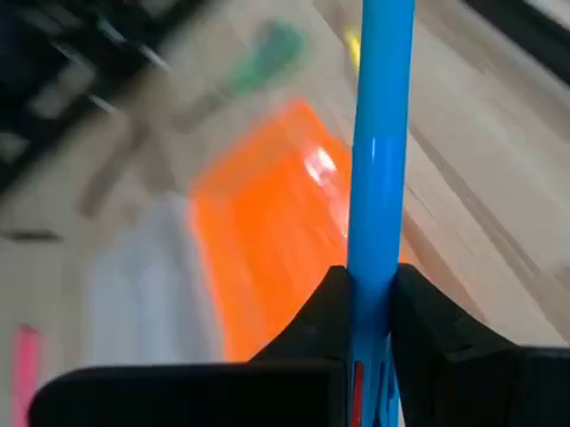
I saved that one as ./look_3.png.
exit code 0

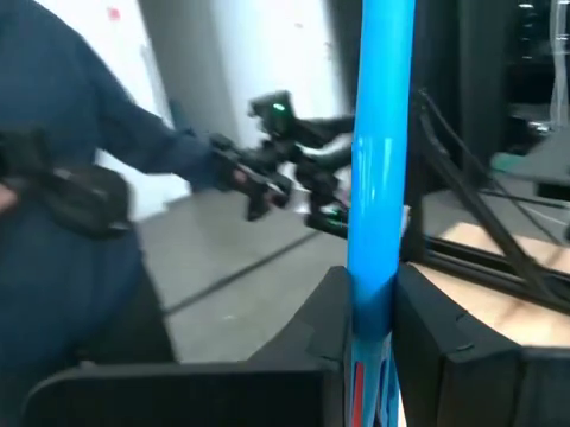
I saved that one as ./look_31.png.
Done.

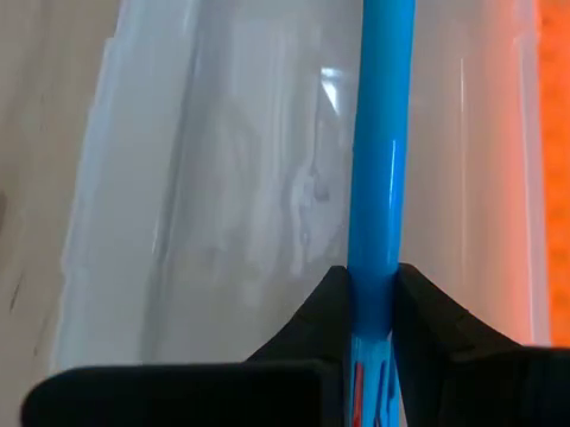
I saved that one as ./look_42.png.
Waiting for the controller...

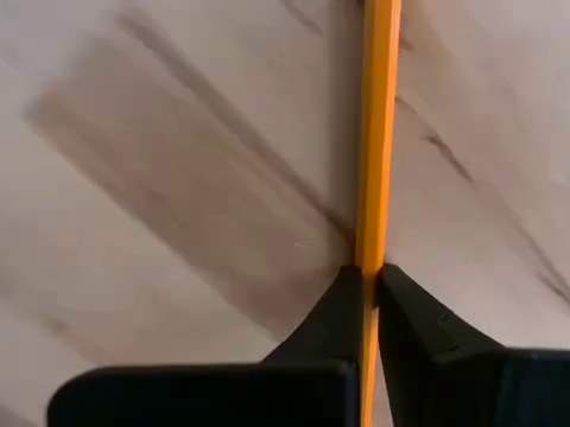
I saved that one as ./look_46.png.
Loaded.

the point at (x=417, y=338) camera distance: 61 mm
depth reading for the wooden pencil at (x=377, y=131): 89 mm
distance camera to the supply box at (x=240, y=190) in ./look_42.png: 149 mm
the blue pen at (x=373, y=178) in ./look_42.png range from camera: 91 mm
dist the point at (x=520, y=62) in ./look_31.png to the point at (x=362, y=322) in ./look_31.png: 3659 mm
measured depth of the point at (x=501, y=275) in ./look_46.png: 109 mm
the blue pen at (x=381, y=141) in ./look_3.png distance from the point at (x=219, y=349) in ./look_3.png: 268 mm
